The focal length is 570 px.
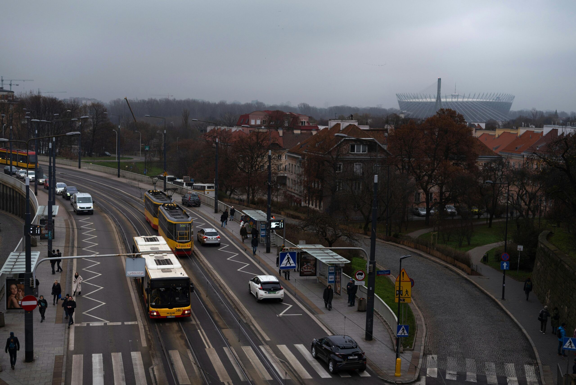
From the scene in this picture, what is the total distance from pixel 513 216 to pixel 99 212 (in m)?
50.0

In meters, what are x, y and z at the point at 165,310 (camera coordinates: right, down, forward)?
(-6.23, 6.01, 29.22)

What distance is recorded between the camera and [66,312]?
28578mm

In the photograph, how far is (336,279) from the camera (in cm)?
3506

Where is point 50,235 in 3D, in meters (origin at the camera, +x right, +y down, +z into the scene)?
(-17.20, 3.09, 41.41)

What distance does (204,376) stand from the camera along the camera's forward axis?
2267 cm

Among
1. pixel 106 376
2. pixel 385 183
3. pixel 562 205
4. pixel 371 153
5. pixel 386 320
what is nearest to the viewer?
pixel 106 376

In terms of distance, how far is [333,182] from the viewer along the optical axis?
67875 mm

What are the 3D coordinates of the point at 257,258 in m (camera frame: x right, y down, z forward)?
(-2.30, 5.05, 43.84)

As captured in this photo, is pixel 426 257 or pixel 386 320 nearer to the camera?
pixel 386 320

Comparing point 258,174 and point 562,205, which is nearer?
point 562,205

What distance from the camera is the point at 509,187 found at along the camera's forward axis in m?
77.0

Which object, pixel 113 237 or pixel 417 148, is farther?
pixel 417 148

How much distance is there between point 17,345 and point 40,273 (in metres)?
14.7

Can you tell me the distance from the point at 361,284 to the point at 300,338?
18.1ft

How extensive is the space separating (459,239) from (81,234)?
37094mm

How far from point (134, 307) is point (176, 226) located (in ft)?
35.9

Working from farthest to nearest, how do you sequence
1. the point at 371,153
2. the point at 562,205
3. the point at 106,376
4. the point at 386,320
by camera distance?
the point at 371,153, the point at 562,205, the point at 386,320, the point at 106,376

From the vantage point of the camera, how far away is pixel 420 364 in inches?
1007

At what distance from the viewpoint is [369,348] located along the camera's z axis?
1053 inches

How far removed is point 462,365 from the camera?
25734 mm

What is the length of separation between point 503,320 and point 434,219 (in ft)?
113

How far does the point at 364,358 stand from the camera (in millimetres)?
23531
